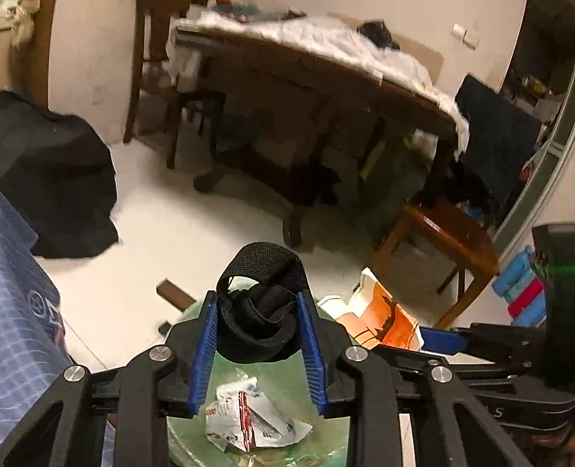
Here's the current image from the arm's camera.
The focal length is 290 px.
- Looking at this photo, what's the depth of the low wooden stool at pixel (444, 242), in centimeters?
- The camera is 81.2 centimeters from the low wooden stool at pixel (444, 242).
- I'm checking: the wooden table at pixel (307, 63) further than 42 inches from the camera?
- no
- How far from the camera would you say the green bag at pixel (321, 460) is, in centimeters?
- I'd estimate 25.0 centimeters.
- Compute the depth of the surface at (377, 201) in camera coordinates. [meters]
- Approximately 1.438 meters.
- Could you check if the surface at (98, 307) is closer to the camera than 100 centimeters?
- yes
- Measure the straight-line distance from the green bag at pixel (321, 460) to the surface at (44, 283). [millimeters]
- That's roughly 454 millimeters.
